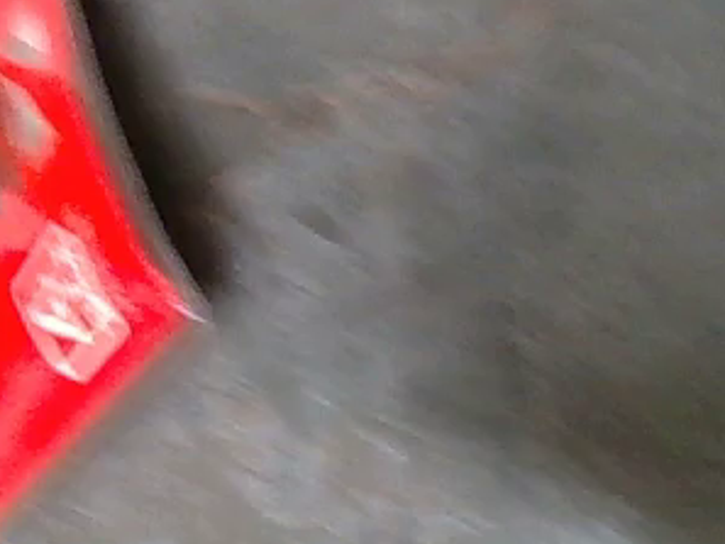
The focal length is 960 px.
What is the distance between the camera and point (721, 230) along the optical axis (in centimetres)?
8.8

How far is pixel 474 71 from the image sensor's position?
4.09 inches

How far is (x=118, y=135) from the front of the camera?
0.142 metres

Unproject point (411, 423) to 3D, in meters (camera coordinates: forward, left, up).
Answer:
(0.117, -0.006, -0.019)

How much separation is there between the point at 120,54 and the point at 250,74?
1.23 inches

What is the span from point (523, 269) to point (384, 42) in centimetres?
3.2

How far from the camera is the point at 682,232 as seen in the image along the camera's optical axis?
90mm

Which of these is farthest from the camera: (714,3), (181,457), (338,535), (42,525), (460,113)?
(42,525)

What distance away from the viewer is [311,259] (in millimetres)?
125

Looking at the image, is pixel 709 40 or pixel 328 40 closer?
pixel 709 40

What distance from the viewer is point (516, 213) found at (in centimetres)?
10.3

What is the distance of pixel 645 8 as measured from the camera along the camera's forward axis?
3.54 inches

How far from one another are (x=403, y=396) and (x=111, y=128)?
0.202 ft

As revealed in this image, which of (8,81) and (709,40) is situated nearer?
(709,40)

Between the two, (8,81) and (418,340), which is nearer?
(418,340)

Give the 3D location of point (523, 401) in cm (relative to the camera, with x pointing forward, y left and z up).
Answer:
(10.5, -1.8, -1.4)

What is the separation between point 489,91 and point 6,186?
0.310 ft

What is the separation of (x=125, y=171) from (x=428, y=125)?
5.2cm

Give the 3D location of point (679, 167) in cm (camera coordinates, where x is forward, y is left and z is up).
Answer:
(8.9, -2.9, 1.0)

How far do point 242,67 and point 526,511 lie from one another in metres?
0.069

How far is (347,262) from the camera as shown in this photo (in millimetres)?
121

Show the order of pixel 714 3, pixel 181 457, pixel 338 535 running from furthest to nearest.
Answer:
pixel 181 457
pixel 338 535
pixel 714 3

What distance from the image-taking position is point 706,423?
0.091 meters
